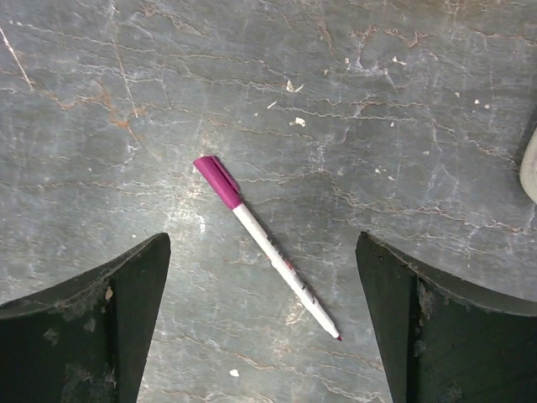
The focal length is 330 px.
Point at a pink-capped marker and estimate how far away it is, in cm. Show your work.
Location: (211, 168)
Edge pixels: (202, 157), (339, 334)
Size in the image = √((339 - 202)² + (334 - 157)²) = 224 px
Physical size ≈ 16.5 cm
Distance from the camera = focal length × physical size / size in the image = 330 × 16.5 / 224 = 24.3 cm
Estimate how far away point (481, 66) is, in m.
0.212
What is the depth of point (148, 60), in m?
0.240
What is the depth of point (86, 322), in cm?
7.5
